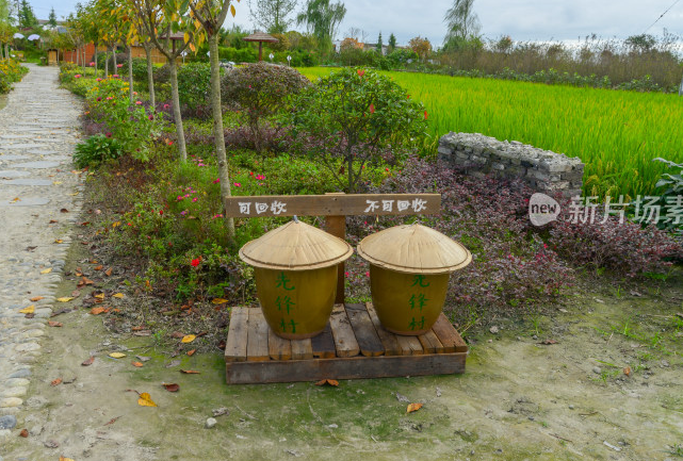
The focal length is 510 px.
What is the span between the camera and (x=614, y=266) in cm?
454

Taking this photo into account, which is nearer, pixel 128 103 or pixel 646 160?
pixel 646 160

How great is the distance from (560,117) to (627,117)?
1.19 meters

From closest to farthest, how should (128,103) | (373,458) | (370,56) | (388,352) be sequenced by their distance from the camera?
(373,458) → (388,352) → (128,103) → (370,56)

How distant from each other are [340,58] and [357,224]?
107ft

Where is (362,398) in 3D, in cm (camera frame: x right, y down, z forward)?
(11, 90, 275)

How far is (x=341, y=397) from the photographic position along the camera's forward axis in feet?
9.05

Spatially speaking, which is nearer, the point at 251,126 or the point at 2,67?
the point at 251,126

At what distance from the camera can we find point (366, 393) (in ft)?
9.21

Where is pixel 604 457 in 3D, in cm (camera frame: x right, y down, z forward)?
(121, 104, 239)

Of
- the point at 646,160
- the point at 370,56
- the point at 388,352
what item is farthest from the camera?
the point at 370,56

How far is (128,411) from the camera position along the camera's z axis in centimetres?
254

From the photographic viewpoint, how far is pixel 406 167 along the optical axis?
6.29m

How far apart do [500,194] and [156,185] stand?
3.71 m

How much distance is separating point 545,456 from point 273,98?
6288 millimetres

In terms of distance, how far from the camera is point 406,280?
289cm

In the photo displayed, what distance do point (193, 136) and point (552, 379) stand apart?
261 inches

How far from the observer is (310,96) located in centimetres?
585

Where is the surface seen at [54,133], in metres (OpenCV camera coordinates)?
(-5.51, -1.87, 9.66)

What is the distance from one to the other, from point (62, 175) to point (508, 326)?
600cm

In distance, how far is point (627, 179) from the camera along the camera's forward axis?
18.0 feet

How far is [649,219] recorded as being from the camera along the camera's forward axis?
16.4 feet

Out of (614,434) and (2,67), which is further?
(2,67)
